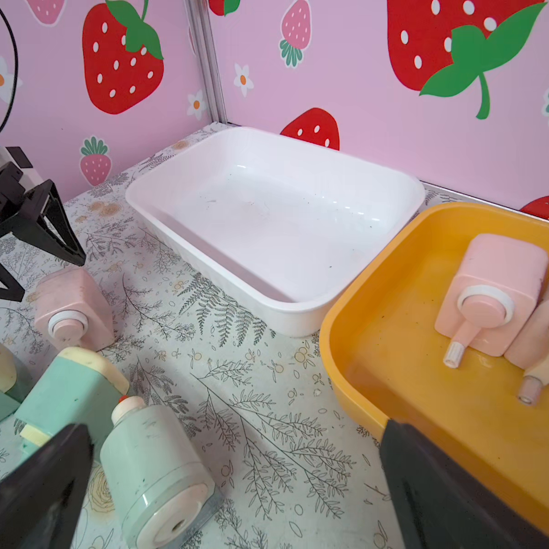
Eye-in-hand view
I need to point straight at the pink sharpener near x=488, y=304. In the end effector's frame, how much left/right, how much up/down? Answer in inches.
right 7.6 / down 1.6
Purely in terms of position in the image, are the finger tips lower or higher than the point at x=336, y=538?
higher
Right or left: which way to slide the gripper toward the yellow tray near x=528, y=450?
right
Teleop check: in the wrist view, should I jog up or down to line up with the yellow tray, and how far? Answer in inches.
down 5.1
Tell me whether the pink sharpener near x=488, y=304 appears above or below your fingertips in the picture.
above
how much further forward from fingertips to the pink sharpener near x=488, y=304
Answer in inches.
5.4
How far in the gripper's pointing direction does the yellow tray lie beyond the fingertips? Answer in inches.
3.5
